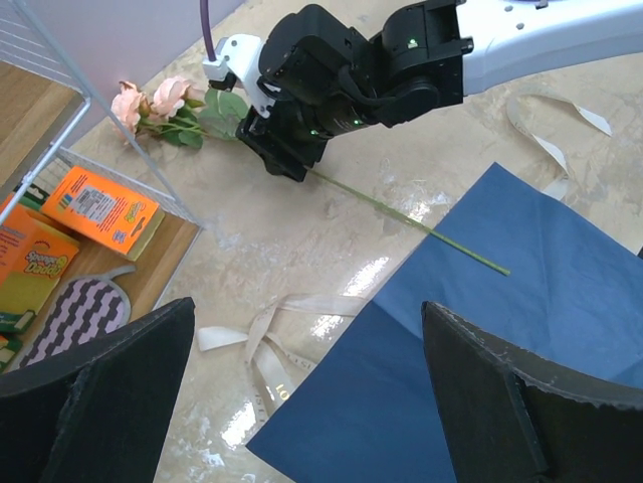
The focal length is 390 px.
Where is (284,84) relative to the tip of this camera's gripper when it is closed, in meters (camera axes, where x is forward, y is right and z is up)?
(0.181, -0.028, 0.160)

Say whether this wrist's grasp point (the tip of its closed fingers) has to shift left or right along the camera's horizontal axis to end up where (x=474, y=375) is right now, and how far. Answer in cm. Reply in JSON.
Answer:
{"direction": "right", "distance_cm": 4.5}

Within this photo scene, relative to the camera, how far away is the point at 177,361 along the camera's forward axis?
0.429 feet

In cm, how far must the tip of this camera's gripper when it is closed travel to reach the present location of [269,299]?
34.3

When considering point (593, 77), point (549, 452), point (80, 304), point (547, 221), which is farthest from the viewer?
point (593, 77)

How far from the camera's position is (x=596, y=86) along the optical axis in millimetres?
584

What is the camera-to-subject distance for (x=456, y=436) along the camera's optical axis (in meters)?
0.110

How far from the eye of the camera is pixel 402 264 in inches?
19.37

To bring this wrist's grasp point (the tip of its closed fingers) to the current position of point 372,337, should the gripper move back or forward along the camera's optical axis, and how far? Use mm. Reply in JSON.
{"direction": "forward", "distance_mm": 231}

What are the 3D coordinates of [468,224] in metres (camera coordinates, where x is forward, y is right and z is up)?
(0.509, 0.183, 0.026)

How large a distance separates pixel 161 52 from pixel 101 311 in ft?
1.294

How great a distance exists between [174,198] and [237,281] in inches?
4.93

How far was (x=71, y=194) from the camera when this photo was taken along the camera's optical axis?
46.7 centimetres

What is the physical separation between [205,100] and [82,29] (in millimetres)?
162

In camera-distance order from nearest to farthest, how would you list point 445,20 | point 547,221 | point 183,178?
point 445,20 → point 547,221 → point 183,178

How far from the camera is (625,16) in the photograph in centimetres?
27.1

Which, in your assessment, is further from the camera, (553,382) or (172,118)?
(172,118)

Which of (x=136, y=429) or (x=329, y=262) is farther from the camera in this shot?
(x=329, y=262)

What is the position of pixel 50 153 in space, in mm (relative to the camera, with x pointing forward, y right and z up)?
(273, -196, 64)

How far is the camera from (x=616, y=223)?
1.669 ft

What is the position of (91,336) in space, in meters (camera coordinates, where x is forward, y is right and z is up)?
(0.440, -0.268, -0.104)

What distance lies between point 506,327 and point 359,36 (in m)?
0.358

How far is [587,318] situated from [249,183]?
45.9 centimetres

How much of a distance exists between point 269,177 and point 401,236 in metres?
0.196

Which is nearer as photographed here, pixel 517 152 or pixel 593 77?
pixel 517 152

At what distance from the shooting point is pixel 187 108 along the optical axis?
21.29 inches

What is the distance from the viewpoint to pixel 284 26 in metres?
0.316
